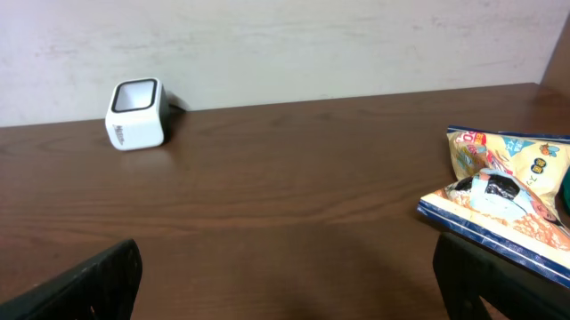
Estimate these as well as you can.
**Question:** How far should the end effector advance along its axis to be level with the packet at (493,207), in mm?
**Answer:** Estimated 142 mm.

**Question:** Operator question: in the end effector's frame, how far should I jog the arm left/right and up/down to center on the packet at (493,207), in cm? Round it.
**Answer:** The gripper should go 19 cm to the right and 7 cm down.

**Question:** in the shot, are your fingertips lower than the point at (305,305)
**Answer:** No.

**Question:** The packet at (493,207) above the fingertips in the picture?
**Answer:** Yes.

